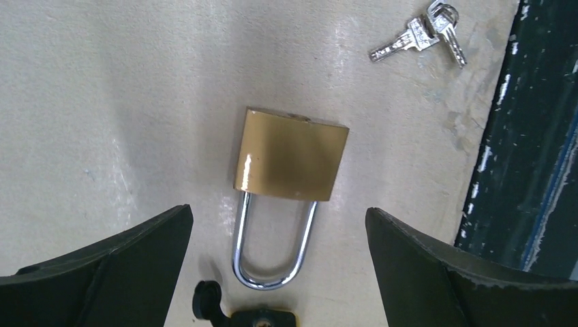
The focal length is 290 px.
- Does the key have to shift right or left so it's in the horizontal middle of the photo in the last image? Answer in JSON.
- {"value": "left"}
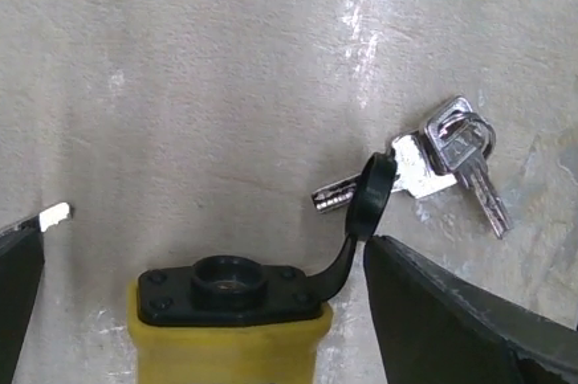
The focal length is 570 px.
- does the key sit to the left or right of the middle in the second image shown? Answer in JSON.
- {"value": "right"}
